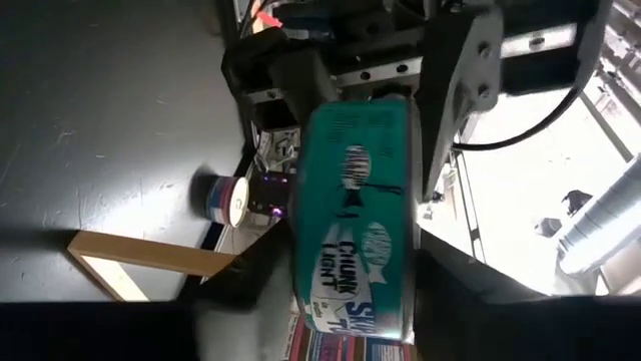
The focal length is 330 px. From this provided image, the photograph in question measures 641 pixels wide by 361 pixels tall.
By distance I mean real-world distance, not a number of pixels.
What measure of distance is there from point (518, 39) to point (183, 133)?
1.262 feet

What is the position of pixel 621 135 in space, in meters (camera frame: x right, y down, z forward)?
(2.784, -0.378, 2.954)

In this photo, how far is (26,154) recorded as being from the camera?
0.223 meters

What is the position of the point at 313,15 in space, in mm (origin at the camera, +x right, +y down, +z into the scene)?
(-2, -82, 164)

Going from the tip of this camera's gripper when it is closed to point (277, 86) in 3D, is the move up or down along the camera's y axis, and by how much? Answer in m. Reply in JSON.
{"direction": "up", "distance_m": 0.060}

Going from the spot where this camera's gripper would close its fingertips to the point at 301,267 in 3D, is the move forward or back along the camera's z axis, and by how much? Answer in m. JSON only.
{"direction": "back", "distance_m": 0.025}

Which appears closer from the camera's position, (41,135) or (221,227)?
(41,135)

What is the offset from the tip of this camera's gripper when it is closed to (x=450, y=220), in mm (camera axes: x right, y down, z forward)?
(1433, 452, 3452)

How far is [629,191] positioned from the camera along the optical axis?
2.083 m

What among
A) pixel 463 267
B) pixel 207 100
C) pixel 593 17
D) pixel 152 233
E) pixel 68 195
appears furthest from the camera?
pixel 207 100

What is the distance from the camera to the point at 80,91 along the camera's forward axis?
0.846ft

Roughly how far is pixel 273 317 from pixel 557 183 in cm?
388.2

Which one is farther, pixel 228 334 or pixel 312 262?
pixel 312 262

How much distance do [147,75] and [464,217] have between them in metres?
3.646

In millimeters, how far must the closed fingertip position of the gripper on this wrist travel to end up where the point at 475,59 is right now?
87

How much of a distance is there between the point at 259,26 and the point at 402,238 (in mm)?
602

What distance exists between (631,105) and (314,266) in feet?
12.891

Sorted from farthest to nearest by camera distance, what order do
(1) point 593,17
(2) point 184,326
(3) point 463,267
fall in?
(1) point 593,17 > (3) point 463,267 > (2) point 184,326

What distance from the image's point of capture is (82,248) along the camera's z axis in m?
0.269

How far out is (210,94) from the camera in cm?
48.0

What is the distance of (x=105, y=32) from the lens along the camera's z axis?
0.898 feet

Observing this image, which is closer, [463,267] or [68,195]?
[463,267]

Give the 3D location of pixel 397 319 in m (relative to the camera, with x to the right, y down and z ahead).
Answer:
(0.020, 0.036, 0.083)

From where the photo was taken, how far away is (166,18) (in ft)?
1.154

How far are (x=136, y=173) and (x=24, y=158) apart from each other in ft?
0.393

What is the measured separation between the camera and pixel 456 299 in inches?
2.52

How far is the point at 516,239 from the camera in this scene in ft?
10.390
